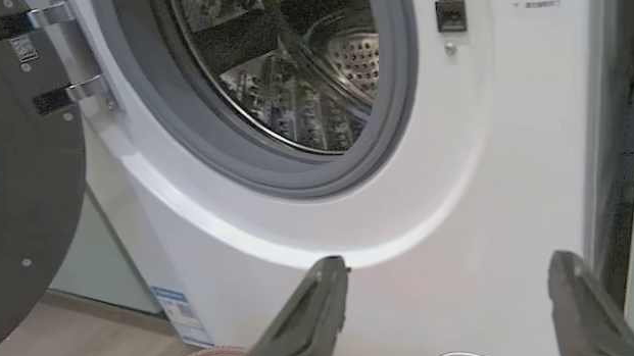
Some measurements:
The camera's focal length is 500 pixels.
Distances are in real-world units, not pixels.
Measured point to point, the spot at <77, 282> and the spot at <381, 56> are 72 cm apart.
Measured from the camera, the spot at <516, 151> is 35 cm away.
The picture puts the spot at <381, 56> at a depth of 40 cm.
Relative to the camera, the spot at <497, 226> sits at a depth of 40 cm.
